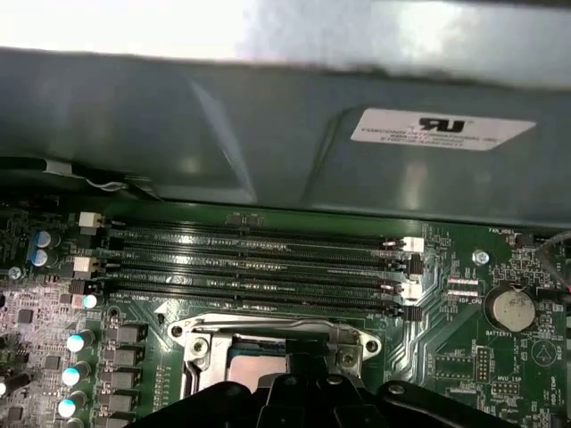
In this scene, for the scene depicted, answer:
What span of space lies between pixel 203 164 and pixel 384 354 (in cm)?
12.4

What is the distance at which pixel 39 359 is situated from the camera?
0.168m

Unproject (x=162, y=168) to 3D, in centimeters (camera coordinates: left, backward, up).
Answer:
(4.4, -12.8, 1.8)

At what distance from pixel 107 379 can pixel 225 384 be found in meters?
0.090

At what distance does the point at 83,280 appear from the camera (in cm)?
15.6

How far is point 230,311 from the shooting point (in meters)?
0.171

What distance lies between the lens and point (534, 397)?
168mm

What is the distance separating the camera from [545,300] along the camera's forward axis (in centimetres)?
17.3

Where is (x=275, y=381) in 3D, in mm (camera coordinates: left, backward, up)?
(3, -110, -51)

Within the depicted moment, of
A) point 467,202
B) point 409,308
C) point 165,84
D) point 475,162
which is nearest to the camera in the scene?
point 165,84

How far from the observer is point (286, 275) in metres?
0.171

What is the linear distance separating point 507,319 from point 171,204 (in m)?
0.171

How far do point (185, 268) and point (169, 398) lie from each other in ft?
0.202

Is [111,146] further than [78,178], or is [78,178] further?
[78,178]

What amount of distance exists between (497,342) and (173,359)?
0.517 feet

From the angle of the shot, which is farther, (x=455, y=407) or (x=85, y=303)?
(x=85, y=303)

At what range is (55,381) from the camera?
6.58 inches

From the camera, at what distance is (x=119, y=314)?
0.171m

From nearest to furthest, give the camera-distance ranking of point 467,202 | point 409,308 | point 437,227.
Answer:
point 467,202 < point 409,308 < point 437,227

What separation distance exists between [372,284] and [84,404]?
0.148 metres

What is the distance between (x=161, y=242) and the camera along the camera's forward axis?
0.567 ft

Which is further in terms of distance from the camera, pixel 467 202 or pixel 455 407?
pixel 467 202

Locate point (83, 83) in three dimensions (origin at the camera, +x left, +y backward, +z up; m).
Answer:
(0.037, -0.065, 0.025)
